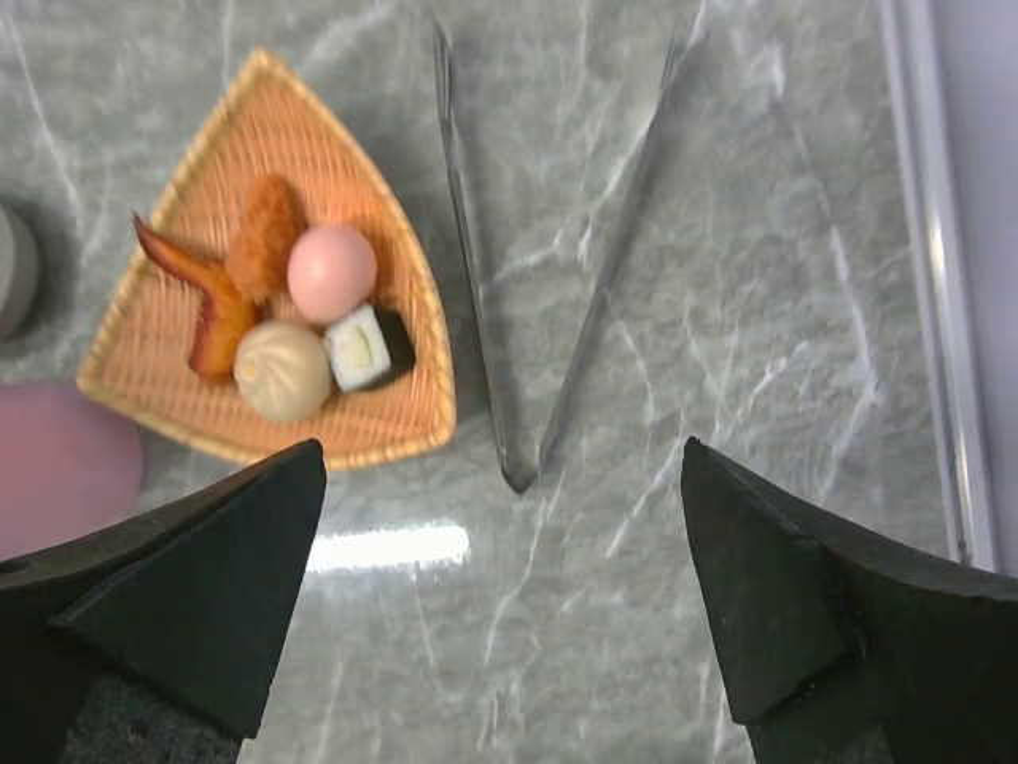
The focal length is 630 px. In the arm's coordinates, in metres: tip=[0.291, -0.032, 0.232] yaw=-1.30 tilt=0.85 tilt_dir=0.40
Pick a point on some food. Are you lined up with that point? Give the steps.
Food: at (280, 370)
Going straight down, the gripper lands at: (570, 398)
Gap right in the image ≈ -0.155 m
Gap up in the image ≈ 0.017 m
Image right, in the arm's axes = (cos(yaw), sin(yaw)) = (cos(-1.30), sin(-1.30)) = (0.267, -0.964)
Image up, in the arm's axes = (-sin(yaw), cos(yaw)) = (0.964, 0.267)
Move = gap right · image right + gap up · image up = -0.155 · (0.267, -0.964) + 0.017 · (0.964, 0.267) = (-0.025, 0.154) m
New position = tip + move = (0.291, -0.032) + (-0.025, 0.154) = (0.266, 0.122) m
Length of the move = √((-0.025)² + 0.154²) = 0.156 m
Lined up (within 0.02 m)? 0.156 ≥ 0.02, so no
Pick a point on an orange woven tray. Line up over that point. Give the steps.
Orange woven tray: at (271, 126)
Going straight down, the gripper lands at: (570, 398)
Gap right in the image ≈ -0.163 m
Gap up in the image ≈ 0.151 m
Image right, in the arm's axes = (cos(yaw), sin(yaw)) = (cos(-1.30), sin(-1.30)) = (0.267, -0.964)
Image up, in the arm's axes = (-sin(yaw), cos(yaw)) = (0.964, 0.267)
Move = gap right · image right + gap up · image up = -0.163 · (0.267, -0.964) + 0.151 · (0.964, 0.267) = (0.102, 0.197) m
New position = tip + move = (0.291, -0.032) + (0.102, 0.197) = (0.393, 0.165) m
Length of the move = √(0.102² + 0.197²) = 0.222 m
Lined up to begin with (within 0.02 m)? 0.222 ≥ 0.02, so no
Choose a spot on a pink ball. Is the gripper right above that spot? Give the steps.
Pink ball: at (334, 266)
Going straight down, the gripper lands at: (570, 398)
Gap right in the image ≈ -0.122 m
Gap up in the image ≈ 0.072 m
Image right, in the arm's axes = (cos(yaw), sin(yaw)) = (cos(-1.30), sin(-1.30)) = (0.267, -0.964)
Image up, in the arm's axes = (-sin(yaw), cos(yaw)) = (0.964, 0.267)
Move = gap right · image right + gap up · image up = -0.122 · (0.267, -0.964) + 0.072 · (0.964, 0.267) = (0.037, 0.137) m
New position = tip + move = (0.291, -0.032) + (0.037, 0.137) = (0.328, 0.105) m
Length of the move = √(0.037² + 0.137²) = 0.142 m
Lined up (within 0.02 m)? 0.142 ≥ 0.02, so no
